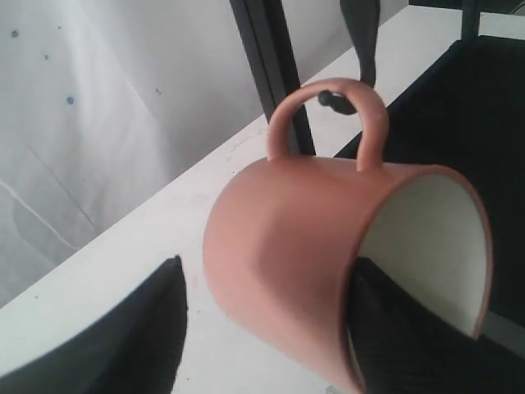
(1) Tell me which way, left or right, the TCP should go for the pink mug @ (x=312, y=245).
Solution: right
